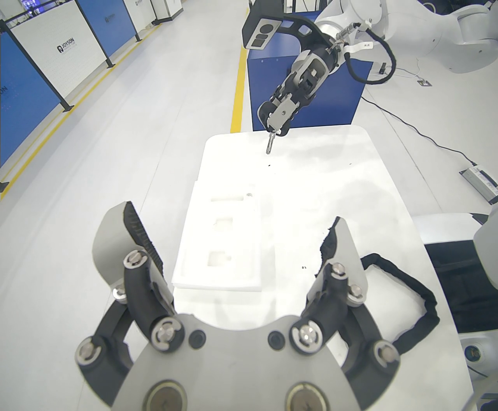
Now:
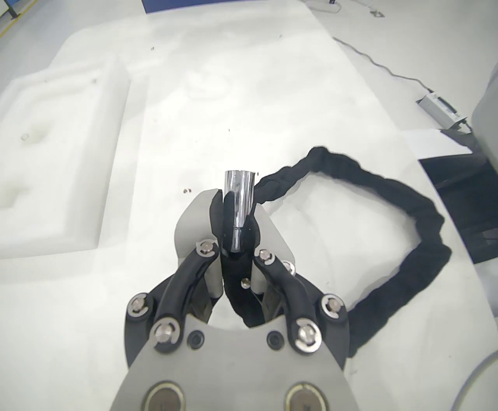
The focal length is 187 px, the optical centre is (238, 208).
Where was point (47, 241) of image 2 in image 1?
[248, 287]
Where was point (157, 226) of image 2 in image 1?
[290, 284]
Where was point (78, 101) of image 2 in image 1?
[240, 206]
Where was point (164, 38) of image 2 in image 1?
[274, 157]
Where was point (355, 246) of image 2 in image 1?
[392, 309]
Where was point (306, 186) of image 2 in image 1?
[367, 274]
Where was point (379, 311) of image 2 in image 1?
[401, 342]
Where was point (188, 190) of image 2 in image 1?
[304, 267]
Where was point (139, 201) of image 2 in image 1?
[279, 269]
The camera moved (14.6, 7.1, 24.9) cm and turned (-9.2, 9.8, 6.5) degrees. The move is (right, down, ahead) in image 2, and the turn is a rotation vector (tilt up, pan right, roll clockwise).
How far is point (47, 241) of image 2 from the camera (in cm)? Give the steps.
Match in image 1: (248, 287)
Lens distortion: too large to triangulate
Depth by eye ≈ 16.1 cm
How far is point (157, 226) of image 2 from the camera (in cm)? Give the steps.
Match in image 1: (290, 284)
Lens distortion: small
Without the rotation = (290, 284) rotated by (9.2, -9.8, -6.5) degrees = (261, 245)
Parallax in x = 261 - 157 = 104 px
Pixels from centre = 261 - 238 = 23 px
Depth = (focal length × move right - pixels from centre × move ahead) / parallax = (187 × 14.6 - 23 × 24.9) / 104 = (2730.2 - 572.7) / 104 = 2157.5 / 104 = 20.7 cm
